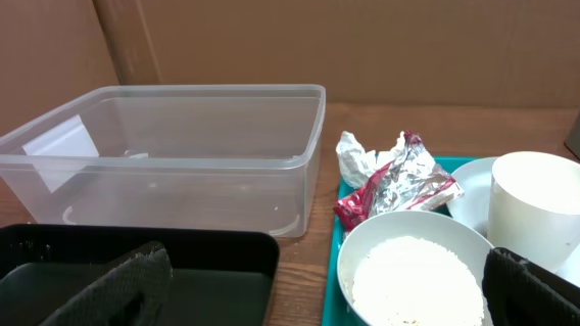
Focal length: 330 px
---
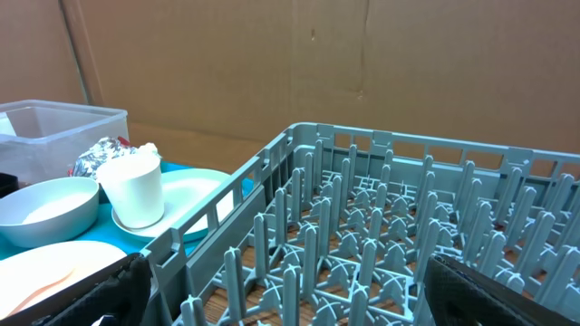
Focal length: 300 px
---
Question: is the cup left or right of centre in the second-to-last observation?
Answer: Right.

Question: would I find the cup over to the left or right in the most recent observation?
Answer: Left.

